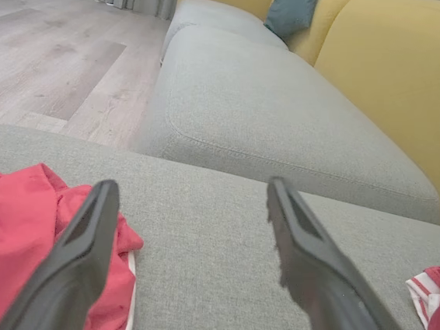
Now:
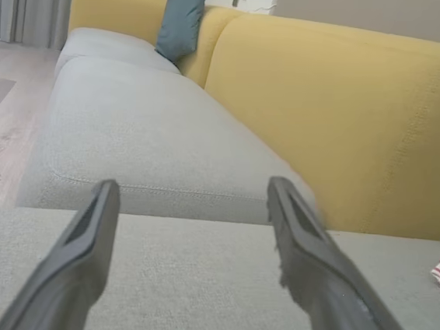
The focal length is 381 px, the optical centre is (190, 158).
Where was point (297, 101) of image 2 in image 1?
[426, 89]
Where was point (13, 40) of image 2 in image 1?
[125, 6]
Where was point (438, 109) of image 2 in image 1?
out of view
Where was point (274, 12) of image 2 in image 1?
out of view
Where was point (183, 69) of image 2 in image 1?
[291, 46]
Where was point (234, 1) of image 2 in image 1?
out of view
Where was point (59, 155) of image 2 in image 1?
[181, 114]
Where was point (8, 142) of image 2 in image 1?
[117, 101]
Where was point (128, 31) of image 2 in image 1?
[237, 4]
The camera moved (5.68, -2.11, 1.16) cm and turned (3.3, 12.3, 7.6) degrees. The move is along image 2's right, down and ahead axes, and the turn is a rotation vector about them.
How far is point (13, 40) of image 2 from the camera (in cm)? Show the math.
In image 1: (125, 6)
Lens distortion: small
Corrected for the turn = (125, 6) rotated by (-3.3, -12.3, -7.6) degrees = (19, 37)
Disparity in x = 19 - 13 = 6 px, too small to triangulate
Estimated depth ~ 336.3 cm
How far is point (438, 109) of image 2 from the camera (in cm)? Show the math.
In image 1: out of view, so can't triangulate
Estimated depth ~ 65.1 cm
